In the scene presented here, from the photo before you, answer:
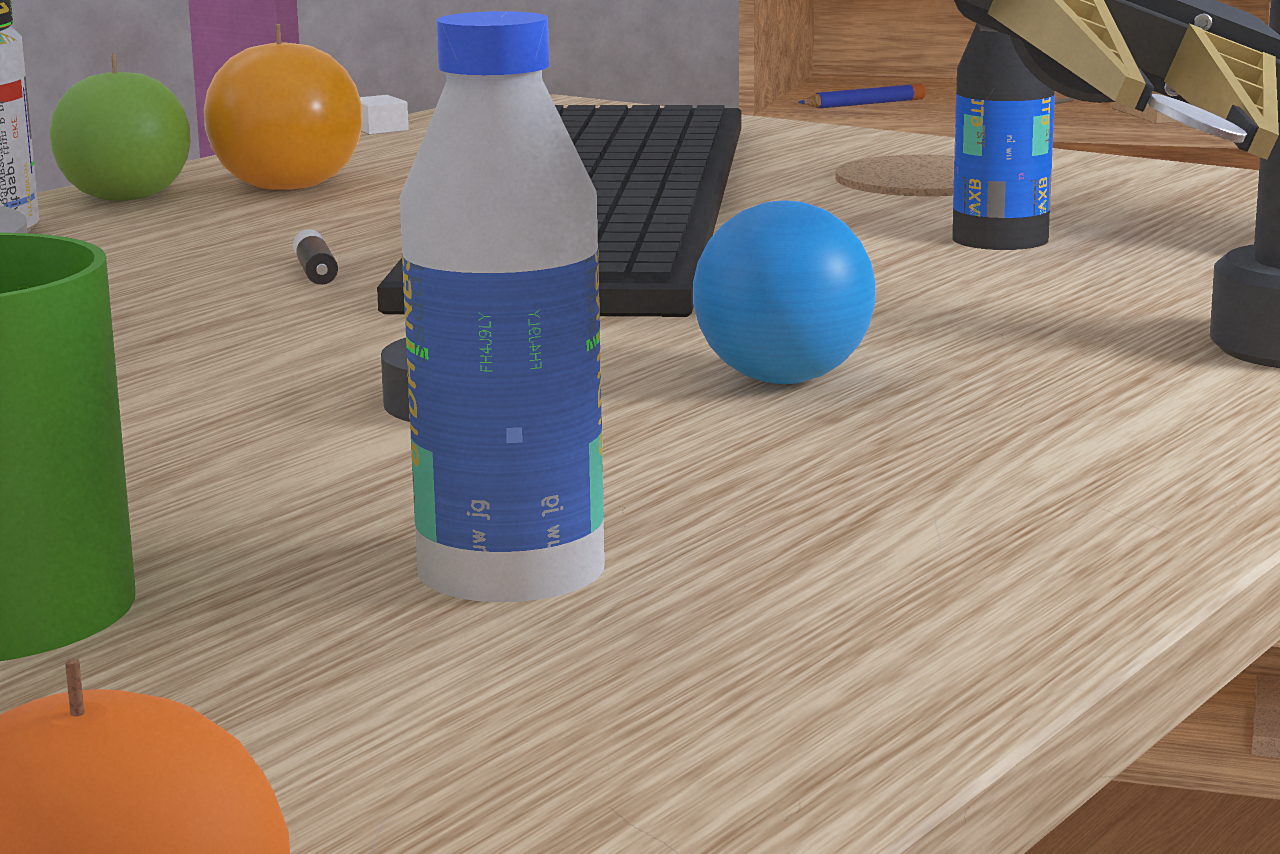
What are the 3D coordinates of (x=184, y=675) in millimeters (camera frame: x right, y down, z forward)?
(-118, 64, 585)

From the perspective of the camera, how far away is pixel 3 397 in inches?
22.73

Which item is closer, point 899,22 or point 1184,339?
point 1184,339

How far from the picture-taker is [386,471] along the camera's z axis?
741mm

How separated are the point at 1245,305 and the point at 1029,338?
8.6 cm

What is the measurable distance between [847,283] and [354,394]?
0.18 metres

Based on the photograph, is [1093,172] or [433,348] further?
[1093,172]

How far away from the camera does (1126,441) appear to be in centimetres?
76.0

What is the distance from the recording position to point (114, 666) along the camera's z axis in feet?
1.94

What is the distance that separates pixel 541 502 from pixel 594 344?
1.82 inches

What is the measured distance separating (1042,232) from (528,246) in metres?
0.49

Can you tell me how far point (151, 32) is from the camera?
3.49 meters

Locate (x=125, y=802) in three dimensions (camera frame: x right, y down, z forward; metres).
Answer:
(-0.088, 0.064, 0.387)

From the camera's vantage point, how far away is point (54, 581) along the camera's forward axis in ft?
1.96

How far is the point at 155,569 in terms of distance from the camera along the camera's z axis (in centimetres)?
65.8

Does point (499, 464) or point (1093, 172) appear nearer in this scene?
point (499, 464)

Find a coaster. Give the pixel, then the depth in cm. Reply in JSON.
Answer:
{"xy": [900, 175], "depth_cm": 117.9}

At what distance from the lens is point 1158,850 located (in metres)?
2.13
